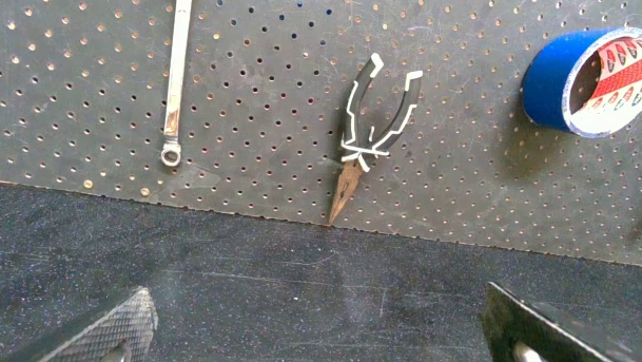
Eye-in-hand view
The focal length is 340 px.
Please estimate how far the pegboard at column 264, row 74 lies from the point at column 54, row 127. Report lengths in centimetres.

19.9 cm

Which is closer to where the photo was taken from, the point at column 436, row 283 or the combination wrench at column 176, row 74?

the combination wrench at column 176, row 74

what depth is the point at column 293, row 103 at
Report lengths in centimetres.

32.2 cm

